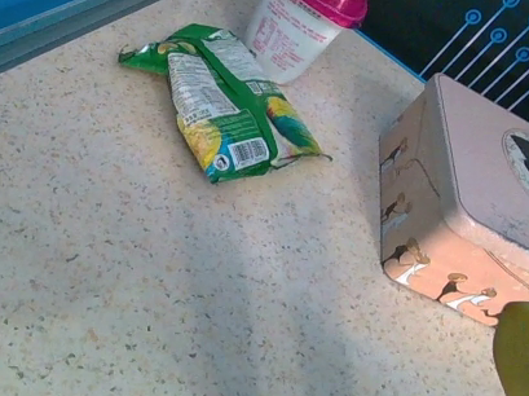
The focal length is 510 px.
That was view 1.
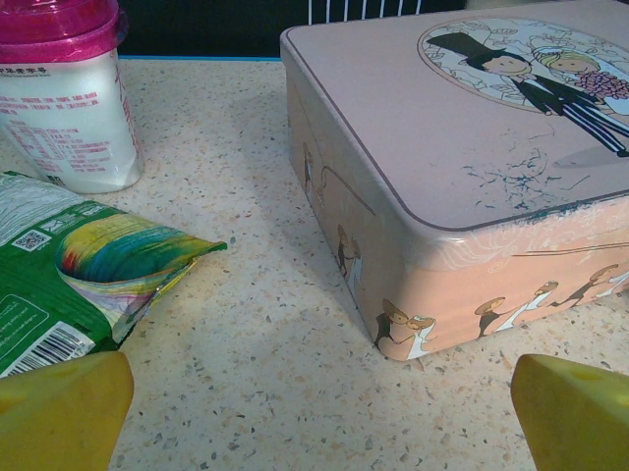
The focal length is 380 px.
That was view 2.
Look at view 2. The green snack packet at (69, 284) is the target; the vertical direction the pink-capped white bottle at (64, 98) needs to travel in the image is down.
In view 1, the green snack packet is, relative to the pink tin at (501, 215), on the left.
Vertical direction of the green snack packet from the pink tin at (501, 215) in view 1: up
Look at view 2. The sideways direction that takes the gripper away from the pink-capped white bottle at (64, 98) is right.
